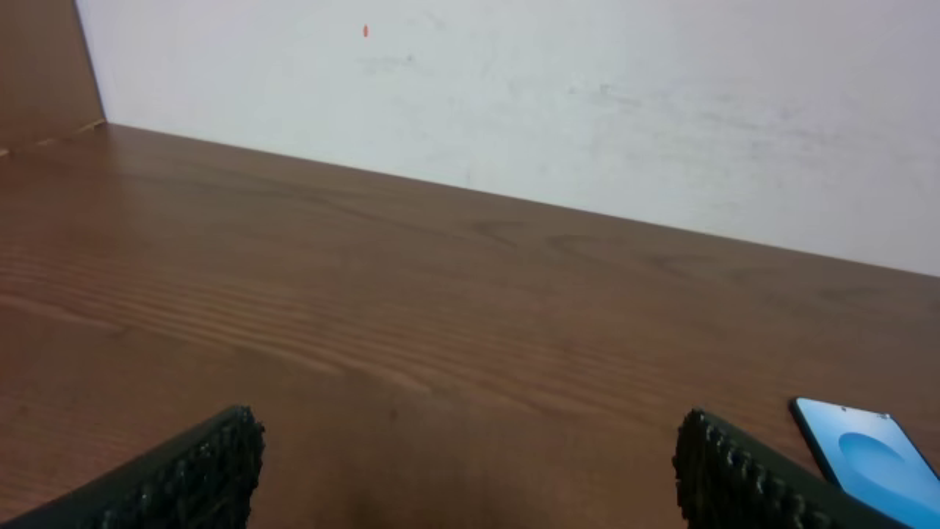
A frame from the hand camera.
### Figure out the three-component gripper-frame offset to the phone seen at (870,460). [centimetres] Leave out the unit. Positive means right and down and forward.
(+26.4, +18.3, +15.5)

